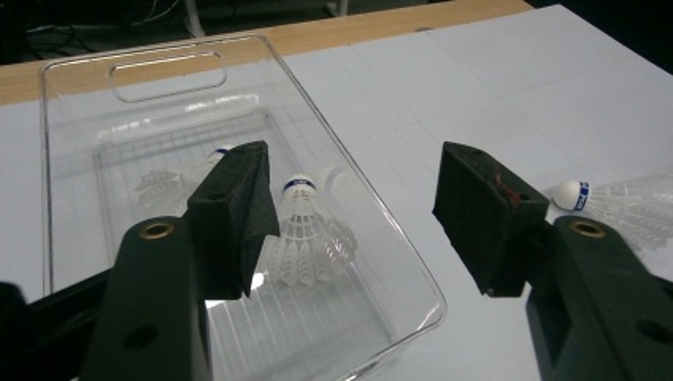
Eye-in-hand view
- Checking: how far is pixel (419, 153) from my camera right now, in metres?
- 0.328 metres
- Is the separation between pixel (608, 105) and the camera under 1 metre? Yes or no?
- yes
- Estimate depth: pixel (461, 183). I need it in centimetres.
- 9.8 centimetres
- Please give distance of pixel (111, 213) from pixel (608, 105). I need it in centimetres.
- 53.5 centimetres
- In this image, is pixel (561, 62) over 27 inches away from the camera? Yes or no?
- no
